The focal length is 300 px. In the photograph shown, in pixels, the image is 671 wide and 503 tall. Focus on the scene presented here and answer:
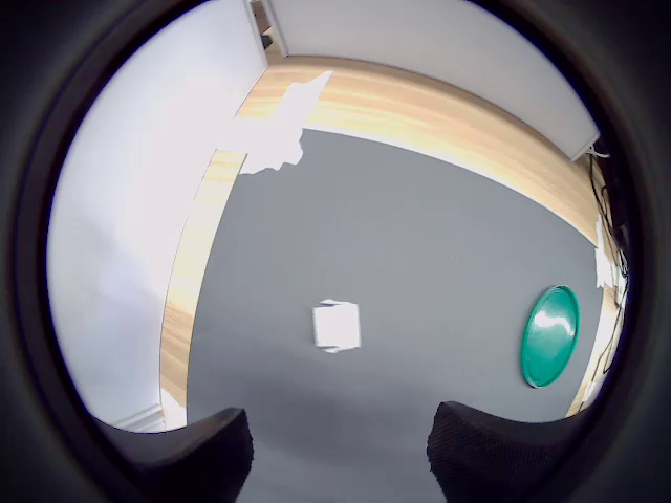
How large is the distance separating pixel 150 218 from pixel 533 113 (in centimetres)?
32.9

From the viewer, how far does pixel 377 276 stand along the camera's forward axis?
6.90 inches

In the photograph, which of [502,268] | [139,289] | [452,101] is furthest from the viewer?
[452,101]

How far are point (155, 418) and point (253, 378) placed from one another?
0.125 metres

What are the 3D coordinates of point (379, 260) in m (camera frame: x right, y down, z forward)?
(0.024, 0.000, 0.177)

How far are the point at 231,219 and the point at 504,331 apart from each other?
20.2 centimetres

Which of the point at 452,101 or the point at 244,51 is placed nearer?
the point at 244,51

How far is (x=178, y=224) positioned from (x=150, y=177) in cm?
5.4

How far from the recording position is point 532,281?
0.546 ft

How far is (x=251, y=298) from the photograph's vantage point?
0.178m

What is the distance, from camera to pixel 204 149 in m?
0.188

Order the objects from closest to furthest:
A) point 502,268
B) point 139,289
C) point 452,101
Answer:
point 139,289 → point 502,268 → point 452,101

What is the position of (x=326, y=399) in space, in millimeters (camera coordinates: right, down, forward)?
(-7, 86, 163)

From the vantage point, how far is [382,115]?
197 millimetres

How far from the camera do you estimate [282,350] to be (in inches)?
6.72

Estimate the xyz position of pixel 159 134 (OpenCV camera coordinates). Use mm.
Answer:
(-112, -79, 129)

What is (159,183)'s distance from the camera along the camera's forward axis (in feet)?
0.488

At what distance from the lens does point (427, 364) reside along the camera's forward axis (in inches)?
6.42

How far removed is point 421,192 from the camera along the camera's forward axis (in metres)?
0.184

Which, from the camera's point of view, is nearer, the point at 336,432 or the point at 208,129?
the point at 336,432

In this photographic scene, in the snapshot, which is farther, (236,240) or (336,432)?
(236,240)

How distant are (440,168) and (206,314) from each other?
189mm

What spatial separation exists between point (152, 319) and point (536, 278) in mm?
283
